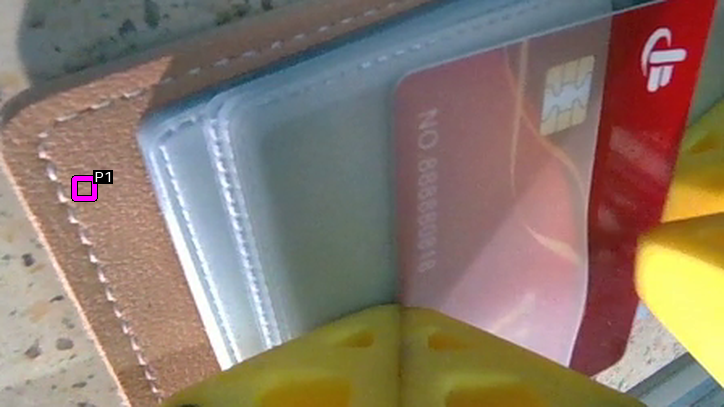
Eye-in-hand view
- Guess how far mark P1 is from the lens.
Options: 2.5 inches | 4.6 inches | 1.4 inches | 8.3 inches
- 2.5 inches
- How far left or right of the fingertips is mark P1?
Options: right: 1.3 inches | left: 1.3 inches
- left: 1.3 inches
